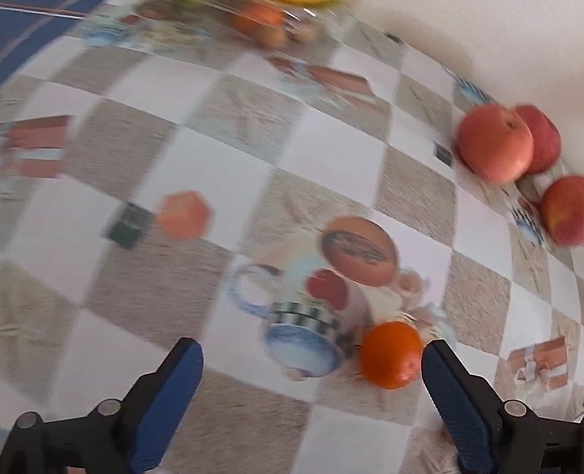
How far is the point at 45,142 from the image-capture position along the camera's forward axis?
0.543 ft

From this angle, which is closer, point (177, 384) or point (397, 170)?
point (177, 384)

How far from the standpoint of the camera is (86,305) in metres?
0.144

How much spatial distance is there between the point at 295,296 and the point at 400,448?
0.116 meters

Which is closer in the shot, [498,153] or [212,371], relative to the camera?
[212,371]

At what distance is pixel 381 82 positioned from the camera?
0.908 ft

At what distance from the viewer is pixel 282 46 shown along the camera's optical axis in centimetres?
25.6

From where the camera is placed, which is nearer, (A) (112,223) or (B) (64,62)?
(A) (112,223)

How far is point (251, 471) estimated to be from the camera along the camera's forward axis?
135 mm

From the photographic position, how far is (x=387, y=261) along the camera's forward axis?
7.83 inches

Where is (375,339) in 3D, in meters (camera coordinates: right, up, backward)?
(0.043, -0.053, -0.155)

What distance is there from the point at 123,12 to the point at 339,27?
0.232 meters

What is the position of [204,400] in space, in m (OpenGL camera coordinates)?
(-0.046, -0.082, -0.145)

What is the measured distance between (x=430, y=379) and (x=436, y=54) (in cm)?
38.1

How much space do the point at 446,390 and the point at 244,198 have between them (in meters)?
0.148

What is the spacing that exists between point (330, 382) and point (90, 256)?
0.496ft

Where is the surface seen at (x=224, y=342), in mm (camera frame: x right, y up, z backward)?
(-36, -55, -159)

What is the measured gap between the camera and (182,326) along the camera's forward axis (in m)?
0.156

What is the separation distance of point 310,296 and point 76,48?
0.289 metres

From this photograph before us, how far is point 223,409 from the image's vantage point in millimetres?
145

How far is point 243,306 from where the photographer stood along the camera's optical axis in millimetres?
168

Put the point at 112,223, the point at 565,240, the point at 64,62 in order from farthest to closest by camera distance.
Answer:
the point at 565,240 → the point at 64,62 → the point at 112,223

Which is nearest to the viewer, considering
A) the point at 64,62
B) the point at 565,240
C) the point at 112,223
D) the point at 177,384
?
the point at 177,384
